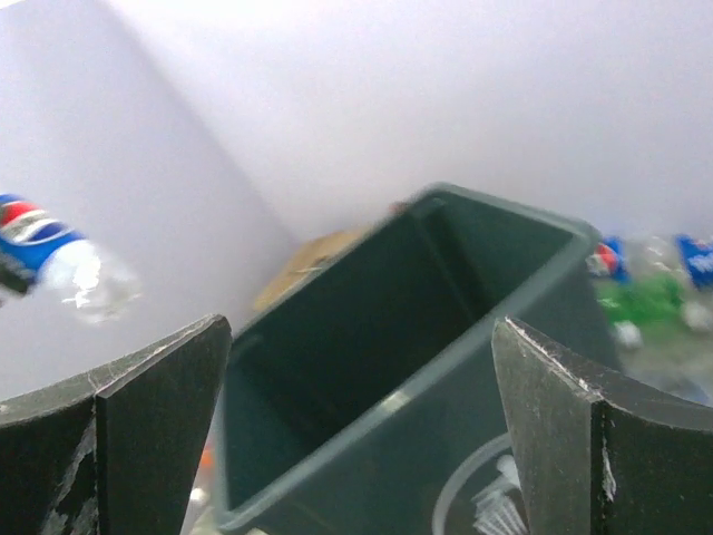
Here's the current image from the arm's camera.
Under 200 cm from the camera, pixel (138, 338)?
yes
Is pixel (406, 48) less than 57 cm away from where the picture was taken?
no
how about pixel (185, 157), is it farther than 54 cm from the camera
yes
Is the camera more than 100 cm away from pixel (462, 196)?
no
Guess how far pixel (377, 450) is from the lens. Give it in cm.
30.3 cm
